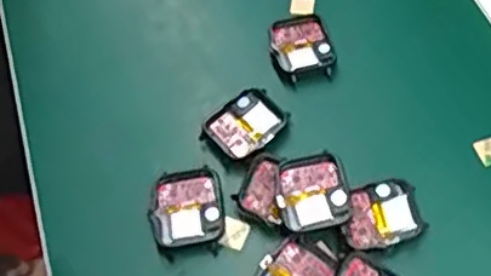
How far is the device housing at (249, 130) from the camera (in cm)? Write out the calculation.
Edge pixels: (218, 150), (271, 99)
Real span ≈ 4.3 cm
Apparent span = √((271 - 218)² + (150 - 99)²) = 74 px
Focal length ≈ 710 px
Distance = focal length · real span / apparent span = 710 · 4.3 / 74 = 41.3 cm
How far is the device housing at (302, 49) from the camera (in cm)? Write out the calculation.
Edge pixels: (294, 16), (294, 85)
Real span ≈ 4.4 cm
Apparent span = 85 - 16 = 69 px
Distance = focal length · real span / apparent span = 710 · 4.4 / 69 = 45.3 cm
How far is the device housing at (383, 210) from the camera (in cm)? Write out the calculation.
Edge pixels: (342, 226), (426, 226)
Real span ≈ 4.5 cm
Apparent span = 426 - 342 = 84 px
Distance = focal length · real span / apparent span = 710 · 4.5 / 84 = 38.0 cm
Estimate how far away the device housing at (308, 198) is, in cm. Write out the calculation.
Edge pixels: (303, 157), (321, 230)
Real span ≈ 4.1 cm
Apparent span = √((321 - 303)² + (230 - 157)²) = 75 px
Distance = focal length · real span / apparent span = 710 · 4.1 / 75 = 38.8 cm
